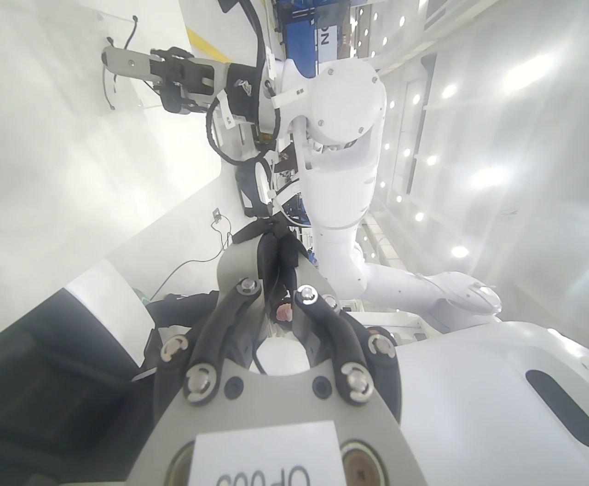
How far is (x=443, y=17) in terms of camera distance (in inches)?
153.11

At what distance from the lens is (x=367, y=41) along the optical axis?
5036 mm

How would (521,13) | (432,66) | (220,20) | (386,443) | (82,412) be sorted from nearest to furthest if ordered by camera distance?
(386,443)
(82,412)
(220,20)
(521,13)
(432,66)

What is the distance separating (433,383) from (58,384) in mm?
730

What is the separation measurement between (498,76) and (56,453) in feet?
19.767

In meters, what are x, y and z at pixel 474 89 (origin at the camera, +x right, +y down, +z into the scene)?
(3.578, -2.855, 3.846)

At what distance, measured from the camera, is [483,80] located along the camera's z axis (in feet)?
12.092

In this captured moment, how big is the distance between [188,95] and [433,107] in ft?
20.913

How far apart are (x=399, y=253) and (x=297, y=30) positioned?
18.789 feet

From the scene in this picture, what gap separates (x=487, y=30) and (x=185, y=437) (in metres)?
6.272

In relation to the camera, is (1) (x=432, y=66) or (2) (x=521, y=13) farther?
(1) (x=432, y=66)

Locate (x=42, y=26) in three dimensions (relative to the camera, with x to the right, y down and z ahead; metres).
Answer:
(-0.244, -0.217, 0.207)

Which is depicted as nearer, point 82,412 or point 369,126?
point 369,126

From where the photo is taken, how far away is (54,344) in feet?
1.540

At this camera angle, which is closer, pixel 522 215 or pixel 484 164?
pixel 522 215

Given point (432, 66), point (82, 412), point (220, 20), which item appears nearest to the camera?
point (82, 412)

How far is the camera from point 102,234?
0.845 ft

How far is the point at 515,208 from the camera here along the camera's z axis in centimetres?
338.6

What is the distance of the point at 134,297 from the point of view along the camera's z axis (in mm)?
662

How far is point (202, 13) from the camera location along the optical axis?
179.8 cm

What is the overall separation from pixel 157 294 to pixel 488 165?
534.8 centimetres

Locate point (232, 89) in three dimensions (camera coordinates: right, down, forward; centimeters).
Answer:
(-5.5, -16.5, 22.2)

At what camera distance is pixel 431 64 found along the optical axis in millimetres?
4704
